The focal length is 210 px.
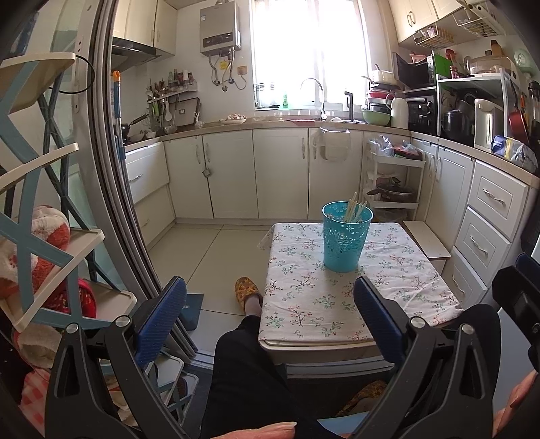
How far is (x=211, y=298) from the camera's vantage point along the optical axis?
98.1 centimetres

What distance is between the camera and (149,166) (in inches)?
48.22

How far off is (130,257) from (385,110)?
66.96 inches

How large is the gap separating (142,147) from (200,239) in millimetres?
789

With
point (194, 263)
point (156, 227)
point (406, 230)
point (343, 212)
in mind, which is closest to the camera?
point (343, 212)

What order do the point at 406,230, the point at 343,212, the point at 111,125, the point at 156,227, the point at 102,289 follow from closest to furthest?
the point at 111,125 < the point at 102,289 < the point at 343,212 < the point at 406,230 < the point at 156,227

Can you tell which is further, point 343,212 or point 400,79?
point 400,79

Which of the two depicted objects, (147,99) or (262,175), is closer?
(262,175)

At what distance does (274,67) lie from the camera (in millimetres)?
1517

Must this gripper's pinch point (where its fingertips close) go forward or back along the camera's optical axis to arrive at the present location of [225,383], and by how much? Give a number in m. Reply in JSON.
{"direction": "forward", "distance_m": 0.142}

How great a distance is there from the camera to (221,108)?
5.560 feet

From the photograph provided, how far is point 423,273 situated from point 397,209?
0.889 m

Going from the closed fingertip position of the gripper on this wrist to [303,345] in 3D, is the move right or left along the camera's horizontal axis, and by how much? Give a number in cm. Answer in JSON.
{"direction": "right", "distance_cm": 6.6}

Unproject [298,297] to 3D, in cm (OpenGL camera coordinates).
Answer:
(6.9, -18.0, -45.0)

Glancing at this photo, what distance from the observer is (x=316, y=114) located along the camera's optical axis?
162.3 cm

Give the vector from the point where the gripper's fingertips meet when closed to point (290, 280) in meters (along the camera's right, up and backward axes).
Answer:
(0.054, -0.119, -0.373)

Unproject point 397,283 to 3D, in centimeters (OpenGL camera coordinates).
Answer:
(33.3, -16.7, -44.4)

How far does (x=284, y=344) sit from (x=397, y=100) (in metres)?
1.549

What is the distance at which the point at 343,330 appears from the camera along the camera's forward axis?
1.152 feet

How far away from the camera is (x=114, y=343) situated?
49 millimetres

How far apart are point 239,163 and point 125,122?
128.8 centimetres

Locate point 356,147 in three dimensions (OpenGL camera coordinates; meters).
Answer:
(0.573, 0.472, -1.216)

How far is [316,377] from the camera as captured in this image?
587 mm

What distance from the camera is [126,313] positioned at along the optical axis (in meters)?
0.315

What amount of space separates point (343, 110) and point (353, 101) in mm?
143

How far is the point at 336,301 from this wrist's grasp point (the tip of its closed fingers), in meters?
0.370

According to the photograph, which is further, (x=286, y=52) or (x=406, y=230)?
(x=286, y=52)
